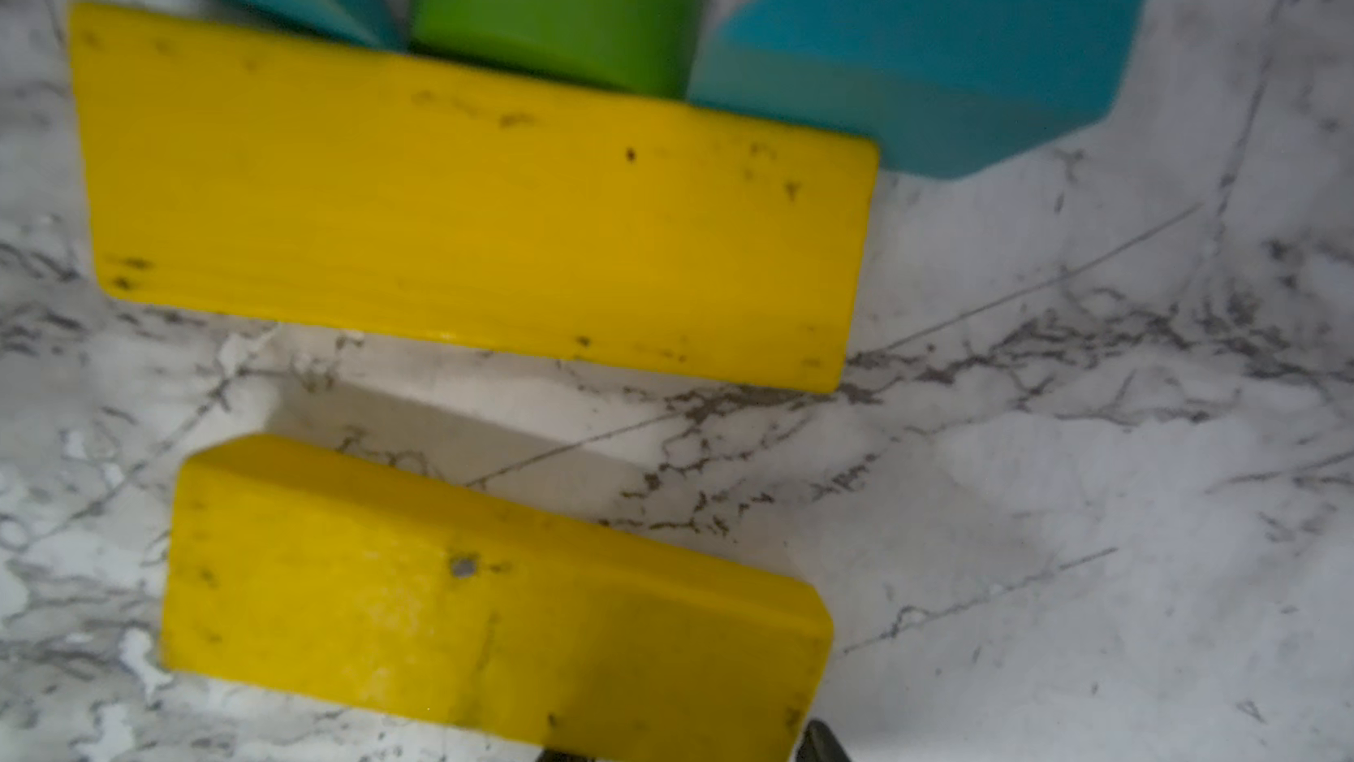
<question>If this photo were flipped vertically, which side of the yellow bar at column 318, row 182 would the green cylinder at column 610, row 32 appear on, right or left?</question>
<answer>right</answer>
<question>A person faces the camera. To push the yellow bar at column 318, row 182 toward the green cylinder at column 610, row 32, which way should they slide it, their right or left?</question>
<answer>left</answer>
